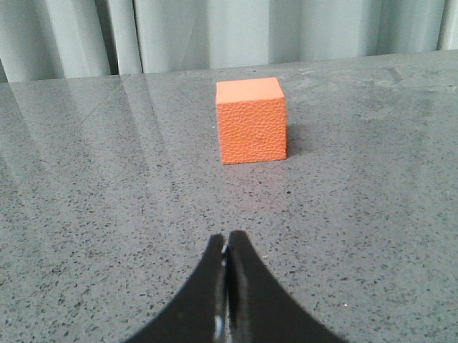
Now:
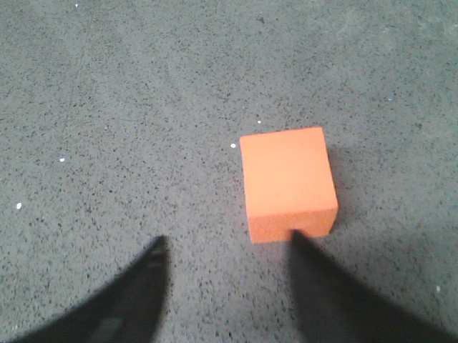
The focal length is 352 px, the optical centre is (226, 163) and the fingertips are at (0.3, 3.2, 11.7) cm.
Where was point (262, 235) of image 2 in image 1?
[229, 146]
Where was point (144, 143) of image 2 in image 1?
[142, 128]
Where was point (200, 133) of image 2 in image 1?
[189, 123]
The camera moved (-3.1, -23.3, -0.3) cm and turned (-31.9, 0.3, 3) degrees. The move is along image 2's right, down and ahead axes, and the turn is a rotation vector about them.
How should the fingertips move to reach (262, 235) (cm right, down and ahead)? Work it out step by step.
In image 1: (229, 146)
Lens distortion: small
Corrected for the turn = (229, 146) rotated by (31.9, -0.3, -3) degrees = (220, -80)
Disparity in y = -80 − 235 = -315 px
Pixels from centre = -80 − 163 = -243 px
Depth = (focal length × move down − pixels from centre × move ahead) / disparity = (352 × (-23.3) − (-243) × (-0.3)) / (-315) = (-8201.6 − 72.9) / (-315) = -8274.5 / (-315) = 26.3 cm
Right of the camera = (x − centre x) × depth / focal length = (262 − 226) × 26.3 / 352 = 2.7 cm
Down from the camera = (y − centre y) × depth / focal length = (235 − 163) × 26.3 / 352 = 5.4 cm
From the fingertips = (right, down, depth) − fingertips = (2.7, 5.4, 26.3) − (0.3, 3.2, 11.7) = (2.4, 2.2, 14.6) cm
Is that point where the fingertips would close? no
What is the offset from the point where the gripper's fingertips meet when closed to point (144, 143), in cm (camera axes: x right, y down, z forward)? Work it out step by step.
In image 1: (142, 128)
Lens distortion: small
Corrected for the turn = (142, 128) rotated by (31.9, -0.3, -3) degrees = (110, -102)
Disparity in y = -102 − 143 = -245 px
Pixels from centre = -102 − 163 = -265 px
Depth = (focal length × move down − pixels from centre × move ahead) / disparity = (352 × (-23.3) − (-265) × (-0.3)) / (-245) = (-8201.6 − 79.5) / (-245) = -8281.1 / (-245) = 33.8 cm
Right of the camera = (x − centre x) × depth / focal length = (144 − 226) × 33.8 / 352 = -7.9 cm
Down from the camera = (y − centre y) × depth / focal length = (143 − 163) × 33.8 / 352 = -1.9 cm
From the fingertips = (right, down, depth) − fingertips = (-7.9, -1.9, 33.8) − (0.3, 3.2, 11.7) = (-8.2, -5.1, 22.1) cm
Is that point where the fingertips would close? no
